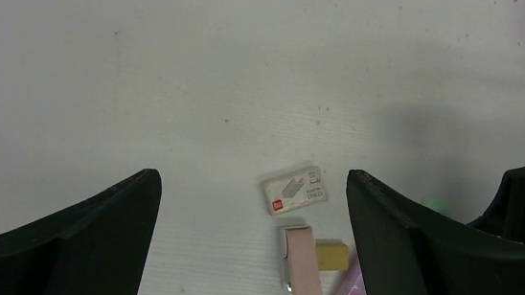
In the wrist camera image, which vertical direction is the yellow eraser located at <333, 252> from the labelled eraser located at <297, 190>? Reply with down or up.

down

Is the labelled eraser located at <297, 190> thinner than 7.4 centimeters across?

yes

